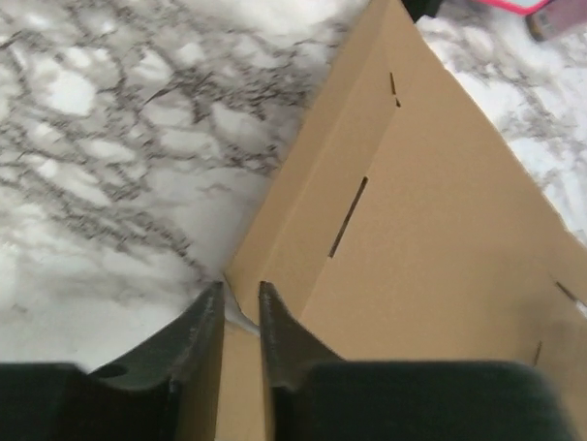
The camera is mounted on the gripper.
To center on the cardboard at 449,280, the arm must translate right.
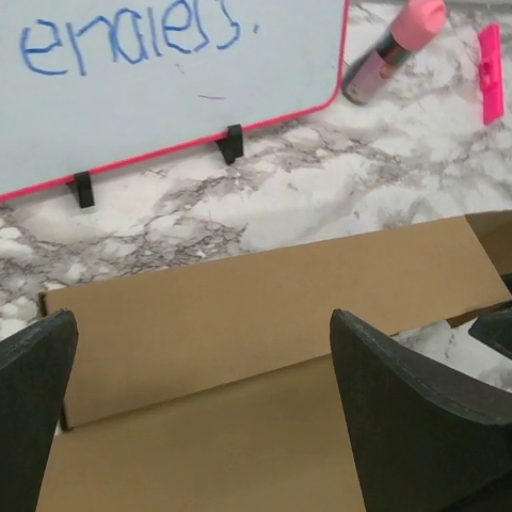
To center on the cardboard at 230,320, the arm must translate right.
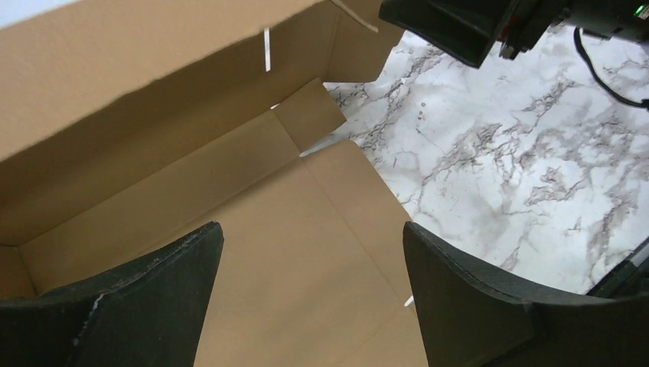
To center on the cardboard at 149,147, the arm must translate left.
